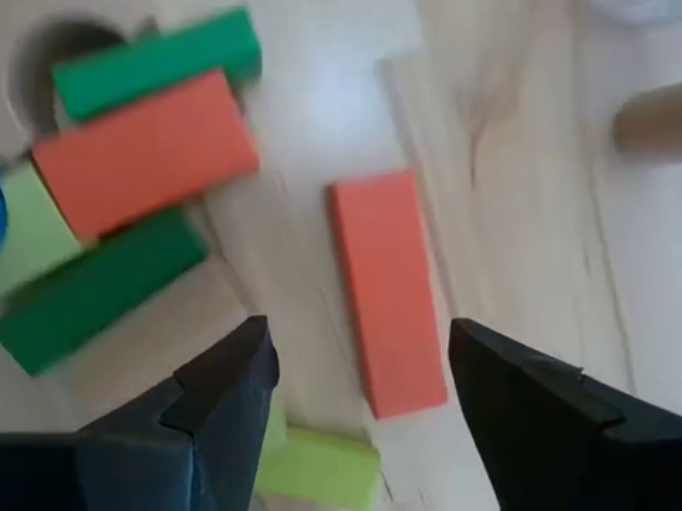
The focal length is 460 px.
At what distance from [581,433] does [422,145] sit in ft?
0.43

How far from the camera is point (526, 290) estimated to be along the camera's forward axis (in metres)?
0.19

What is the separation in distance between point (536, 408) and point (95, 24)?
0.480ft

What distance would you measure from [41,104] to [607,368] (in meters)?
0.23

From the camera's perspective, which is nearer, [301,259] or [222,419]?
[222,419]

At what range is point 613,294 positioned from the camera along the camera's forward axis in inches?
7.79

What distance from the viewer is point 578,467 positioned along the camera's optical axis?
0.210ft

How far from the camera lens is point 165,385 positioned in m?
0.07

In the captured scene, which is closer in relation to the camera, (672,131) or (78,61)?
(78,61)

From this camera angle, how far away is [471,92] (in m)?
0.18

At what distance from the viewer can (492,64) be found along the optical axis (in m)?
0.18

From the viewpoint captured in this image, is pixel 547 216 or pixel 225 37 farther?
pixel 547 216

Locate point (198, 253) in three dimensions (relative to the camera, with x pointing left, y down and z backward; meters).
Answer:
(0.048, -0.001, -0.155)

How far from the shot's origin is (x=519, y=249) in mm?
189

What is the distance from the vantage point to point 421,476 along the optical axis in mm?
195

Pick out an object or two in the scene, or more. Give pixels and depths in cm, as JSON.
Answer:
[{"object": "red flat block", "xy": [390, 290], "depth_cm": 16.7}]

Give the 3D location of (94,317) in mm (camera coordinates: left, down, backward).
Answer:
(82, 21, -150)

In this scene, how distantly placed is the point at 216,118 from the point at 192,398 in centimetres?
9.5
